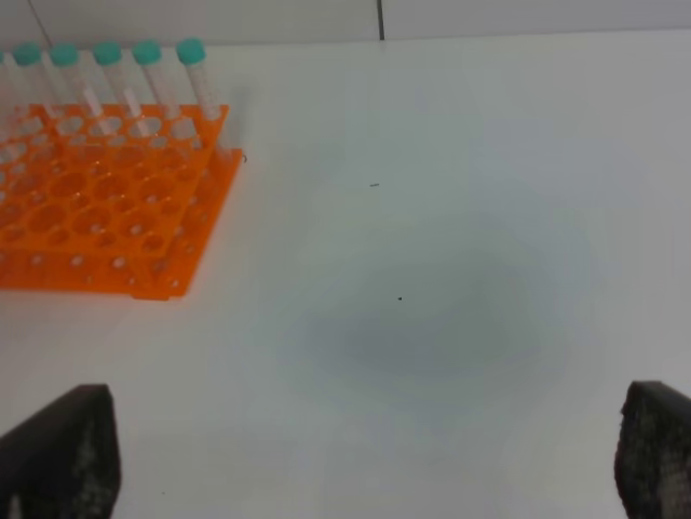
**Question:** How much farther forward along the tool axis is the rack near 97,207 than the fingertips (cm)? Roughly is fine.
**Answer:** Along where the gripper points, the separation between its tips and the rack near 97,207 is 37 centimetres.

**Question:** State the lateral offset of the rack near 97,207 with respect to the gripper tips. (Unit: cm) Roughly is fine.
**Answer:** The side-to-side move that centers the gripper on the rack near 97,207 is 19 centimetres left.

